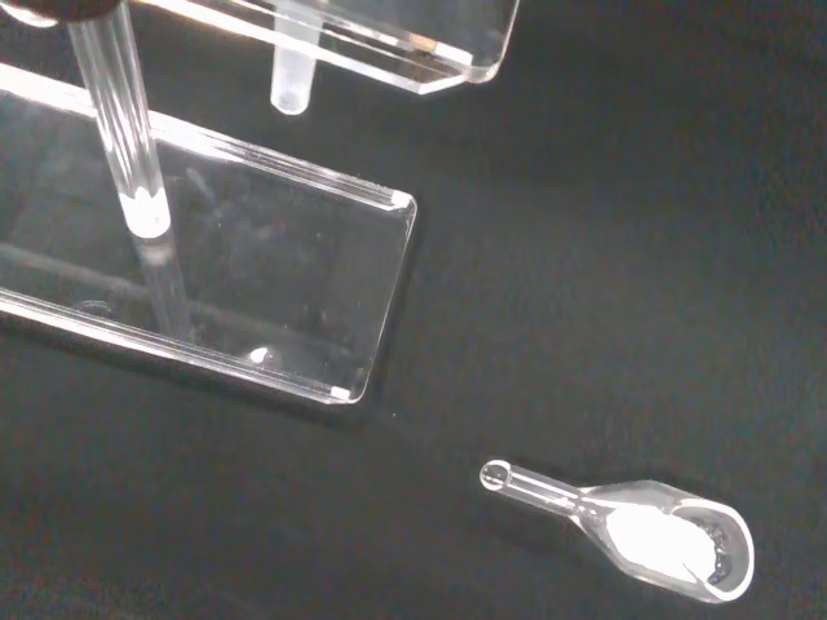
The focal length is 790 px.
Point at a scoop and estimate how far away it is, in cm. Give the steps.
Pixel: (641, 534)
Opposite edges: (479, 472), (754, 567)
Span in pixels = sqrt((754 - 479)^2 + (567 - 472)^2) = 291 px
Physical span: about 10.9 cm
Distance = focal length * physical span / span in pixels = 790 * 10.9 / 291 = 29.6 cm
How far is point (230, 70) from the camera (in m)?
0.344
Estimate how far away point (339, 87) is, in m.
0.352
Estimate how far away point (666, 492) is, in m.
0.303
